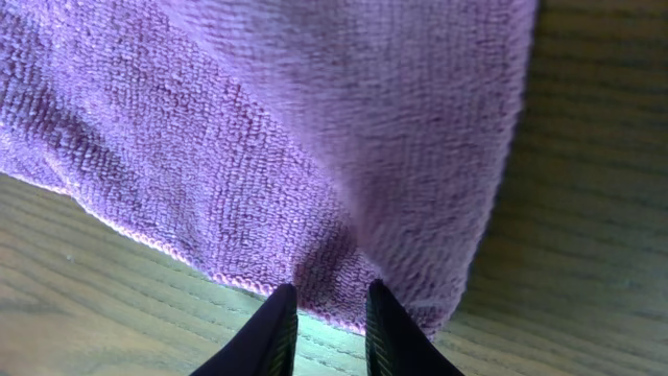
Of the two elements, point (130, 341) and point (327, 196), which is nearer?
point (327, 196)

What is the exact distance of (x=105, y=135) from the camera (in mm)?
104

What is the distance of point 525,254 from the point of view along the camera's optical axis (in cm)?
8.1

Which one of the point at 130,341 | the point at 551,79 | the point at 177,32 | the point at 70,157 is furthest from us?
the point at 130,341

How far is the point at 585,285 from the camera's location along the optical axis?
8.0 cm

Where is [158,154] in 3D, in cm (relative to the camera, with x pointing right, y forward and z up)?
(-5.2, 10.2, 1.0)

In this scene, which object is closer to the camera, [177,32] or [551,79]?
[551,79]

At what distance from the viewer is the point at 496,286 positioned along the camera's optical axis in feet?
0.283

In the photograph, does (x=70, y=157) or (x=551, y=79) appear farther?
(x=70, y=157)

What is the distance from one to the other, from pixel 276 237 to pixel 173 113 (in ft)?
0.151

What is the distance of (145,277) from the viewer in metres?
0.122

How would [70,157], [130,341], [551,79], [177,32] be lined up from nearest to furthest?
[551,79]
[177,32]
[70,157]
[130,341]

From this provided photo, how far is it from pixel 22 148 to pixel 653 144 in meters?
0.174

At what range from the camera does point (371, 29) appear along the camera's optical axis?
0.243 feet

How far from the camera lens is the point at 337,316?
0.332 ft

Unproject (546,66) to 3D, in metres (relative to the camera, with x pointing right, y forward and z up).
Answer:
(0.043, 0.067, 0.024)

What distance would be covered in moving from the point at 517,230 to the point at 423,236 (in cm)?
2.2

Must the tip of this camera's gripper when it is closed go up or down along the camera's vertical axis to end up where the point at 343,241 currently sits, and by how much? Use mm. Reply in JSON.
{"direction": "up", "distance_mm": 19}

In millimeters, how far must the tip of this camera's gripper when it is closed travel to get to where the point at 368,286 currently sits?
13

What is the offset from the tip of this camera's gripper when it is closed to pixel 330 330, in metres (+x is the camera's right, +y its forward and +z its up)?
(0.000, 0.012, -0.011)

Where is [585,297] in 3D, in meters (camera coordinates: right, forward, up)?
(0.061, 0.081, -0.027)

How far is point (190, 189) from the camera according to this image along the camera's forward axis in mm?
104

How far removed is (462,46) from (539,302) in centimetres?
6.5

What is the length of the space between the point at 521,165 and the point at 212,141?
79mm

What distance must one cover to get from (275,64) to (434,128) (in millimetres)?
41

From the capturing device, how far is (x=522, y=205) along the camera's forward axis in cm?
7.8

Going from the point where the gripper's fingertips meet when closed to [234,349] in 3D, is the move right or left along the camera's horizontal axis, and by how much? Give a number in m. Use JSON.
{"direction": "left", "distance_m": 0.017}
